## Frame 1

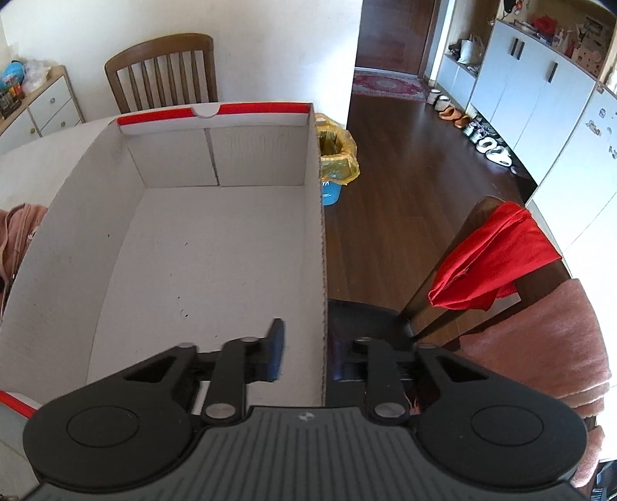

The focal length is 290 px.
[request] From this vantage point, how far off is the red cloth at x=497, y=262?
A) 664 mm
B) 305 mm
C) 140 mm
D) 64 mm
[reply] B) 305 mm
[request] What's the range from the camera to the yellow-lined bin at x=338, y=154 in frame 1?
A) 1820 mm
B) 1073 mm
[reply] B) 1073 mm
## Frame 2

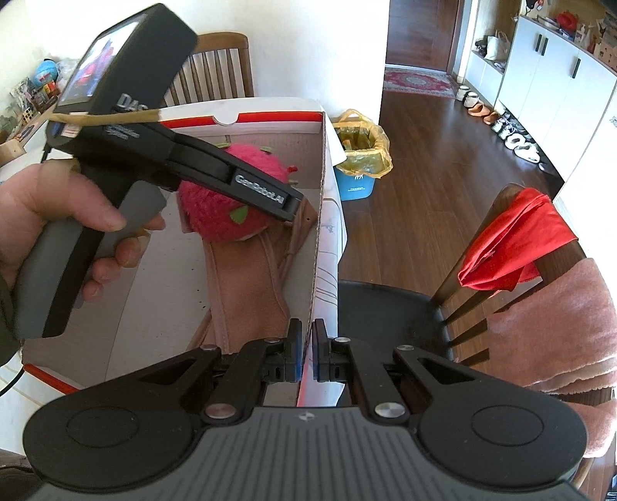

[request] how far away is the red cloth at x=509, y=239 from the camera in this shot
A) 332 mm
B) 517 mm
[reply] A) 332 mm
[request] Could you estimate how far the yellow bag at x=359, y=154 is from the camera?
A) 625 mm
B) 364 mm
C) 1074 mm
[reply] C) 1074 mm
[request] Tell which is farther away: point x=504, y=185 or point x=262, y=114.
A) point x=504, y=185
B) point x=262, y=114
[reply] A) point x=504, y=185
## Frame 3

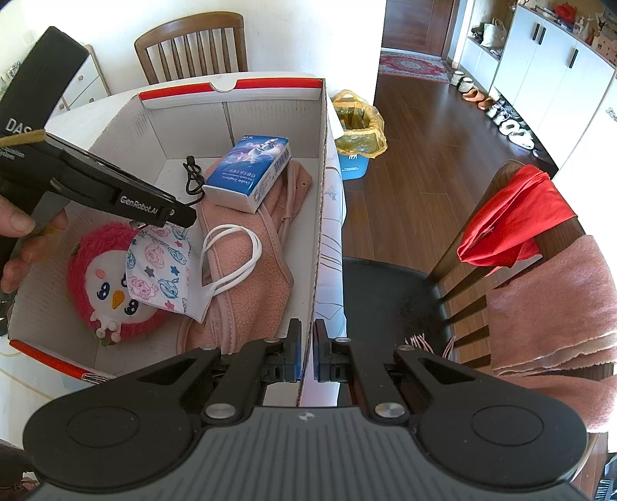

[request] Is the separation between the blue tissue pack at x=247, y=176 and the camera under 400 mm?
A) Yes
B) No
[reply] A) Yes
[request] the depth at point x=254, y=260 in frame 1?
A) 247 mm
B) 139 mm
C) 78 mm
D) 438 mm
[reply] A) 247 mm
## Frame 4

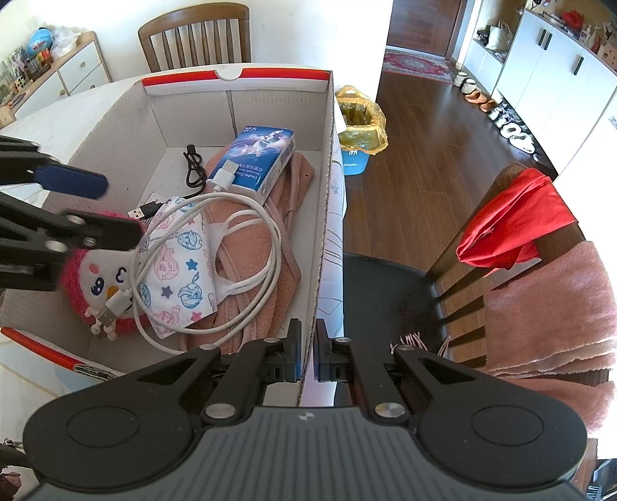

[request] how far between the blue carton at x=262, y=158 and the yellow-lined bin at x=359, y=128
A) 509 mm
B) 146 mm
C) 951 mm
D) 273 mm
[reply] C) 951 mm
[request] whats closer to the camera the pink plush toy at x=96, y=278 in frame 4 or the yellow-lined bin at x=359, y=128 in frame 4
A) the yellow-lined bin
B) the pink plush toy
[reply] B) the pink plush toy
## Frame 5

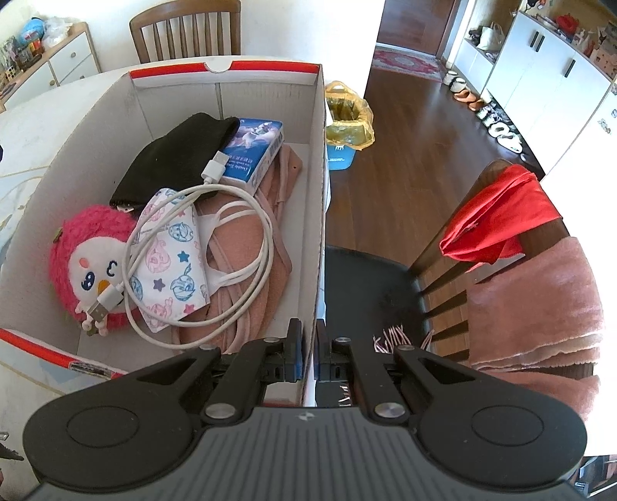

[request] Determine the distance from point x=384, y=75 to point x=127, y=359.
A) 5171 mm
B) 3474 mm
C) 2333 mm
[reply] C) 2333 mm
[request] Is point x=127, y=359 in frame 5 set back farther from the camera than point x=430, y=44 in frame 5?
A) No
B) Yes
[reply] A) No
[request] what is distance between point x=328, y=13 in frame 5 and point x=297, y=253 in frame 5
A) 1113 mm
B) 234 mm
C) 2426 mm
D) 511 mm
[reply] A) 1113 mm
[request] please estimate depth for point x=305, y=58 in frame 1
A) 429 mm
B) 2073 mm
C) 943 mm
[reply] C) 943 mm
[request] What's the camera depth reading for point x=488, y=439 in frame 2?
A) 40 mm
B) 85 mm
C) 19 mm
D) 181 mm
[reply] A) 40 mm
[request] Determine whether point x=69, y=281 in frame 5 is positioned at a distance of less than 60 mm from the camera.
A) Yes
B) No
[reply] B) No
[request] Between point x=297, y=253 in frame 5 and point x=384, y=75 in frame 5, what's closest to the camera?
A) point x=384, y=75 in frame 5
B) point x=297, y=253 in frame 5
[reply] B) point x=297, y=253 in frame 5
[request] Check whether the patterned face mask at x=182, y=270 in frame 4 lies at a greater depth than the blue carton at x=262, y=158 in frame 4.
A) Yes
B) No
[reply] B) No
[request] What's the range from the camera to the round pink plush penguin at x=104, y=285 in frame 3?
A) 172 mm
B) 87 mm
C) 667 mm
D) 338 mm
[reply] A) 172 mm
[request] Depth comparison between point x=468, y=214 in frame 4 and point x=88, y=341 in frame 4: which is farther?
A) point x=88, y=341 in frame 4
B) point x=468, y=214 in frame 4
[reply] B) point x=468, y=214 in frame 4
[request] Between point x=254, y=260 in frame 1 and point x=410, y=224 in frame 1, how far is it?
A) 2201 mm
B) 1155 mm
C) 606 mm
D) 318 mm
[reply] B) 1155 mm
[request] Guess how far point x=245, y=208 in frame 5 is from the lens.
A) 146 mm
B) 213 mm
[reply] B) 213 mm
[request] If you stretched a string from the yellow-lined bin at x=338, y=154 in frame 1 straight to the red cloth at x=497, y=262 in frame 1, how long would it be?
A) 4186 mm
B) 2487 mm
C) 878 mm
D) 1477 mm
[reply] C) 878 mm
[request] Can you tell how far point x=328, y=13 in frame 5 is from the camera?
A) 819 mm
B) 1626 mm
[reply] A) 819 mm
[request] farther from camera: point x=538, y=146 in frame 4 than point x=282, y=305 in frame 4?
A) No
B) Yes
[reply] B) Yes
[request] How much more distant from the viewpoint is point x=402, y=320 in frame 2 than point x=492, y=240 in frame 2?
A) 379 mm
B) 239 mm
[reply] B) 239 mm
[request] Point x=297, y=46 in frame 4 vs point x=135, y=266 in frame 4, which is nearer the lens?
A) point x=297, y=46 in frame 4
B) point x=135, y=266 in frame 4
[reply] B) point x=135, y=266 in frame 4
